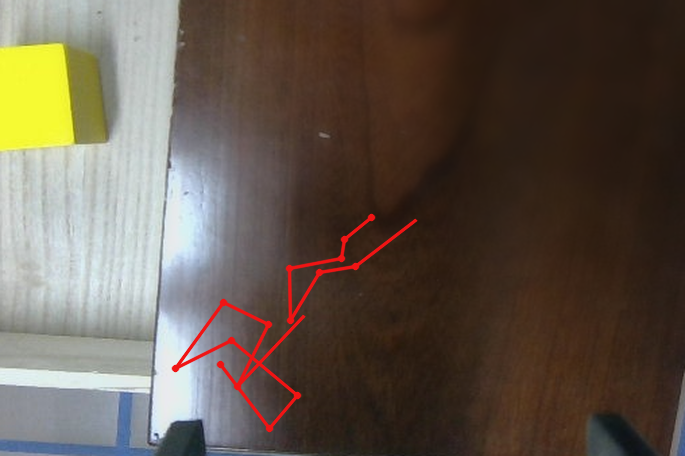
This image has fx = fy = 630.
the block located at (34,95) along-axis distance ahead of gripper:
15.2 centimeters
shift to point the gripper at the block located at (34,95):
Left by 16.3 centimeters and up by 9.4 centimeters
